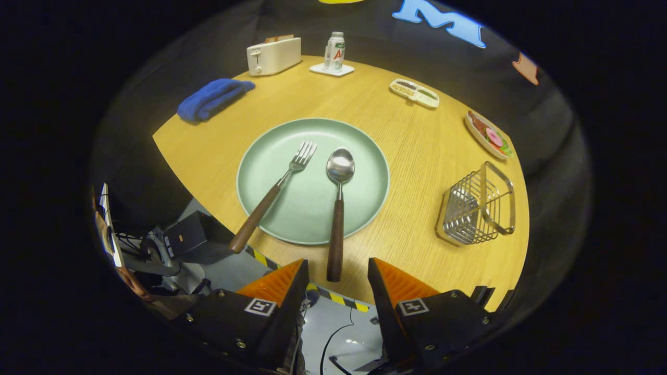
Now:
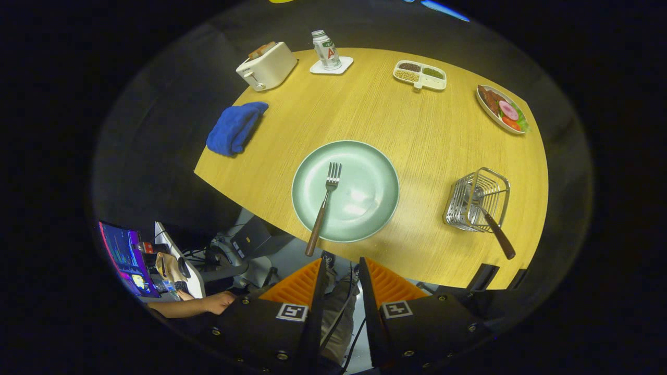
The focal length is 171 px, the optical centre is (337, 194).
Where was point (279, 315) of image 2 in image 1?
on the gripper
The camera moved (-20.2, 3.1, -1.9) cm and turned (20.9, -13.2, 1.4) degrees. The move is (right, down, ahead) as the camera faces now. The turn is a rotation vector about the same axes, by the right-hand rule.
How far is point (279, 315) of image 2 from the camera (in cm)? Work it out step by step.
In image 1: it moves with the camera, so can't triangulate
Estimated depth ≈ 5.8 cm
